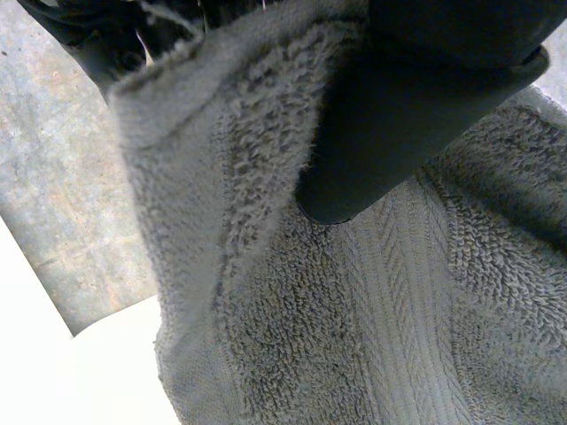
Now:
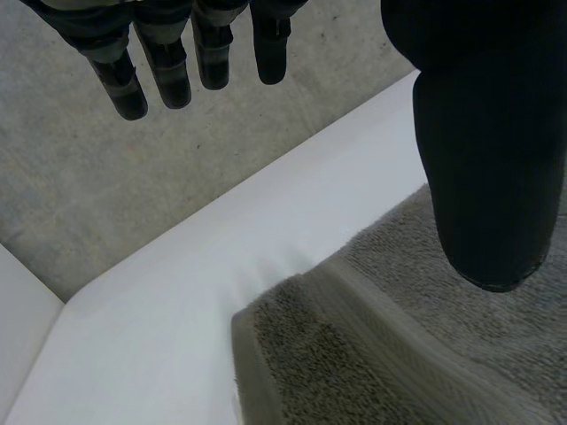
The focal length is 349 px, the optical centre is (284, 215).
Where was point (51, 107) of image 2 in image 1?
[109, 153]
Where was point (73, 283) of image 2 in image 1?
[86, 317]
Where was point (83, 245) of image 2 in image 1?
[105, 282]
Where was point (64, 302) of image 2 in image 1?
[73, 335]
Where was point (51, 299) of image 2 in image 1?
[64, 330]
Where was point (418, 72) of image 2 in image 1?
hidden
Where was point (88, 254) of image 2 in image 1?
[106, 291]
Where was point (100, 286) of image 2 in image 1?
[111, 326]
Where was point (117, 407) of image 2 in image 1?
out of view
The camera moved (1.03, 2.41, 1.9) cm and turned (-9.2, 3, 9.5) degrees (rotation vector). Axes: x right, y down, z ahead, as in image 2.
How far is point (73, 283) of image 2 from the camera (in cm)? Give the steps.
Match in image 1: (86, 317)
Lens distortion: small
Without the rotation = (86, 317) rotated by (9.2, -3, -9.5) degrees = (85, 293)
Disparity in x = 85 − 73 = 12 px
Pixels from centre = 85 − 284 = -199 px
Depth = (focal length × move right − pixels from centre × move ahead) ÷ disparity = (349 × 1.03 − (-199) × 1.9) ÷ 12 = (359.47 − (-378.1)) ÷ 12 = 737.57 ÷ 12 = 61.5 cm
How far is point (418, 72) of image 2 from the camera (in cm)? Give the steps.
Match in image 1: hidden, so can't triangulate
Depth ≈ 71.6 cm
